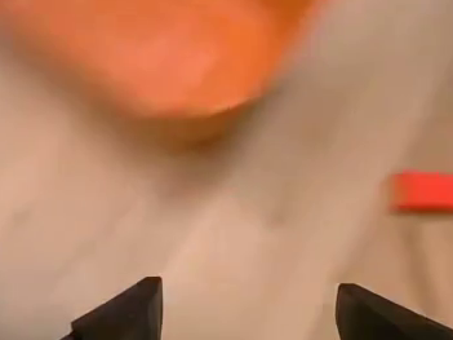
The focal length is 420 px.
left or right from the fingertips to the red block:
right
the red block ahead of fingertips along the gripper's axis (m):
0.170
